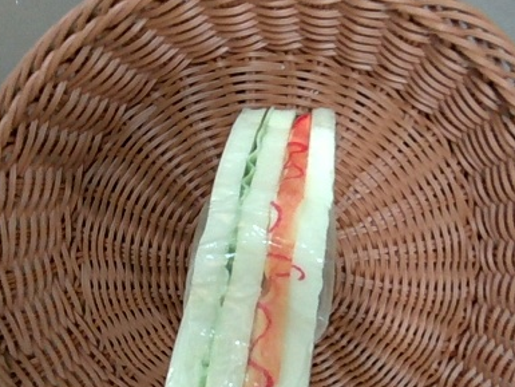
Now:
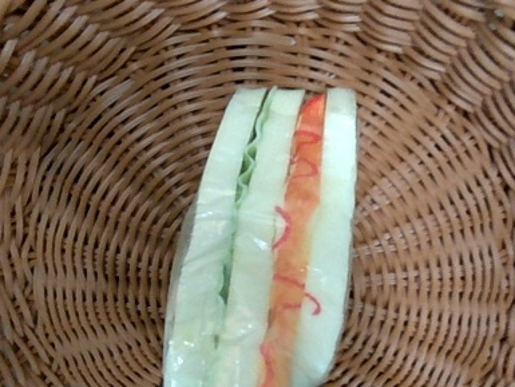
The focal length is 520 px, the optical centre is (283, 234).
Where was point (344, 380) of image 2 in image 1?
[343, 342]
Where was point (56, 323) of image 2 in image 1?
[102, 310]
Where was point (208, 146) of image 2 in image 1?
[218, 155]
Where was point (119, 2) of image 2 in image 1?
[144, 46]
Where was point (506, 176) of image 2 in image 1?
[464, 164]
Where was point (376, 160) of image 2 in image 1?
[356, 157]
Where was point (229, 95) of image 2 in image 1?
[234, 114]
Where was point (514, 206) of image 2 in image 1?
[473, 189]
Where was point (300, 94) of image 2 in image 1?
[292, 113]
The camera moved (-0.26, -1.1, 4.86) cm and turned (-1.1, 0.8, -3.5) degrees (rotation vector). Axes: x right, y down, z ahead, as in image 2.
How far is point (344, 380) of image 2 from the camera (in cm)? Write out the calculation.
Same point in image 1: (343, 342)
Lens distortion: small
Without the rotation = (343, 342) rotated by (1.1, -0.8, 3.5) degrees = (329, 335)
Disparity in y = 335 - 380 = -45 px
Pixels from centre = 335 - 234 = 101 px
Depth = (focal length * move down - pixels from centre * move ahead) / disparity = (520 * (-1.1) - 101 * 4.86) / (-45) = (-572 - 490.86) / (-45) = -1062.86 / (-45) = 23.6 cm
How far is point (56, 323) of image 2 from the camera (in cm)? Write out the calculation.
Same point in image 1: (102, 310)
Lens distortion: small
Without the rotation = (102, 310) rotated by (1.1, -0.8, 3.5) degrees = (90, 289)
Disparity in x = 90 - 56 = 34 px
Pixels from centre = 90 - 283 = -193 px
Depth = (focal length * move right - pixels from centre * move ahead) / disparity = (520 * (-0.26) - (-193) * 4.86) / 34 = (-135.2 - (-937.98)) / 34 = 802.78 / 34 = 23.6 cm
